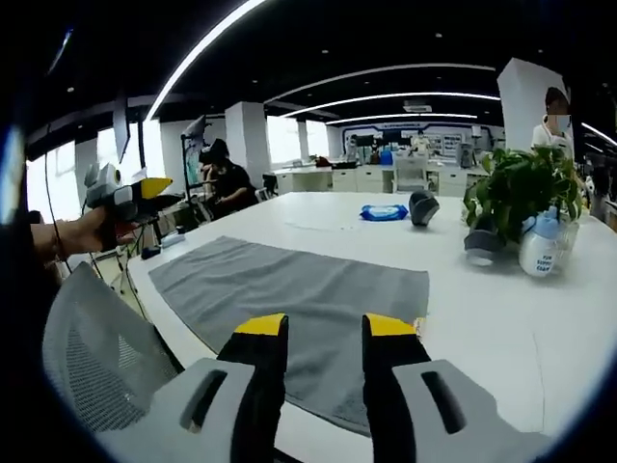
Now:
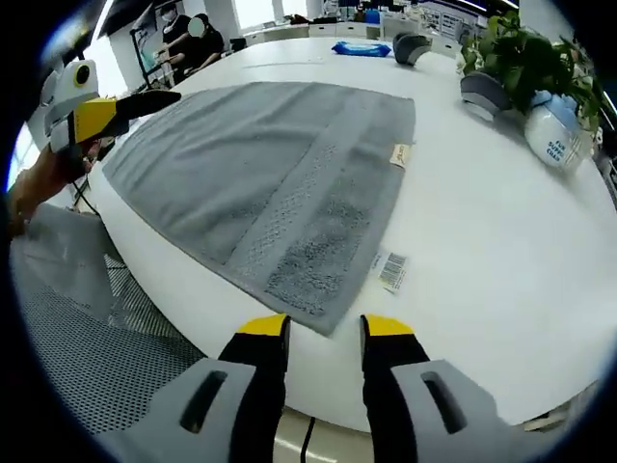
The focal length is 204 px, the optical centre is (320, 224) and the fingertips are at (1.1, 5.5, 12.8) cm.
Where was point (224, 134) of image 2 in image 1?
[283, 303]
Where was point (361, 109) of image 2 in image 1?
[388, 287]
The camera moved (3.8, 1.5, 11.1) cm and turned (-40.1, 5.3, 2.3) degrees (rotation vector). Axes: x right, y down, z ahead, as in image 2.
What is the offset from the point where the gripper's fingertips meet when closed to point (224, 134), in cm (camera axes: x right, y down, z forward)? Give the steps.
Match in image 1: (283, 303)
Lens distortion: too large to triangulate
Estimated depth ≈ 24.2 cm
Right of the camera ≈ -13.4 cm
Down from the camera ≈ -12.6 cm
From the fingertips = (right, down, depth) - fingertips = (-13.4, -12.6, 24.2) - (1.1, 5.5, 12.8) = (-14.5, -18.1, 11.4) cm
If I closed now, would that point be between the fingertips? no
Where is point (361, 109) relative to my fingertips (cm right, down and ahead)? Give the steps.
Match in image 1: (388, 287)
Lens distortion: too large to triangulate
Estimated depth ≈ 24.8 cm
Right of the camera ≈ 5.7 cm
Down from the camera ≈ -16.1 cm
From the fingertips = (right, down, depth) - fingertips = (5.7, -16.1, 24.8) - (1.1, 5.5, 12.8) = (4.6, -21.6, 12.0) cm
If I closed now, would that point be between the fingertips? no
